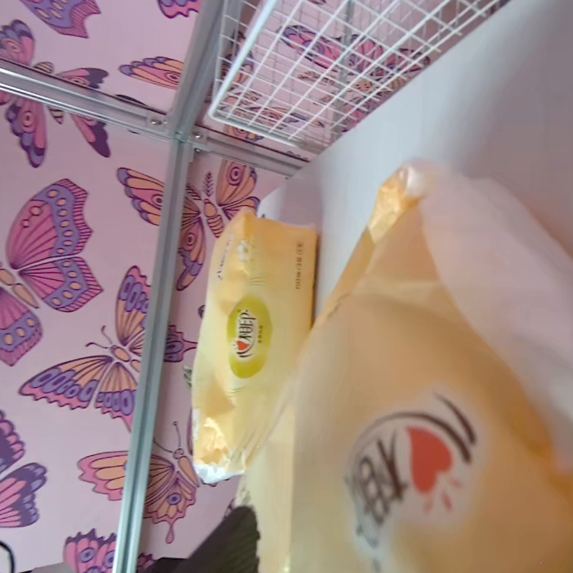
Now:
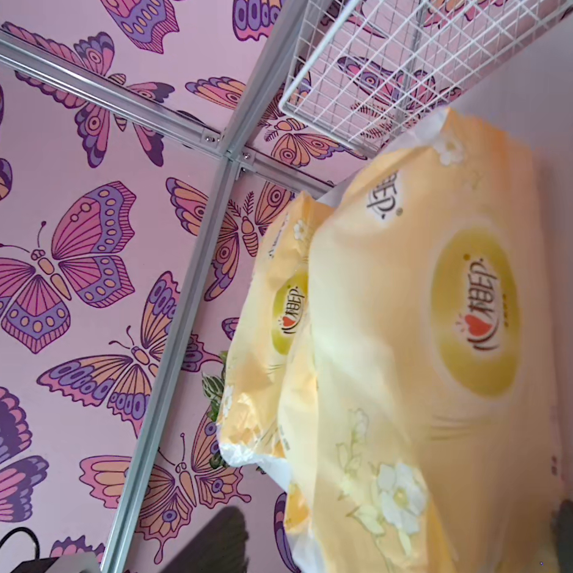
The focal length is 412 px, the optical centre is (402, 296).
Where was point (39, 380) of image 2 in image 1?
[21, 391]
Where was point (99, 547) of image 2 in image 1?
[111, 537]
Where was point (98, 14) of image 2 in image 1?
[7, 0]
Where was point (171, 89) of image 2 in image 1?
[104, 74]
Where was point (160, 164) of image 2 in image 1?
[107, 155]
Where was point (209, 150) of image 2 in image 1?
[157, 134]
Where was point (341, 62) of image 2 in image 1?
[288, 34]
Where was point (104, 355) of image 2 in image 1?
[83, 358]
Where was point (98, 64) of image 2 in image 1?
[19, 54]
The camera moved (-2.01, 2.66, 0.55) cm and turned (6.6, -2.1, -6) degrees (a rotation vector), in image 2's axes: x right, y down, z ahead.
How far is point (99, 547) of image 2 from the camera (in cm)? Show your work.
Match in image 1: (111, 537)
Lens distortion: small, but non-square pixels can throw off triangulation
Estimated depth ≈ 63.8 cm
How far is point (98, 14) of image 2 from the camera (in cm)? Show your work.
Match in image 1: (7, 0)
Lens distortion: small, but non-square pixels can throw off triangulation
Estimated depth ≈ 50.6 cm
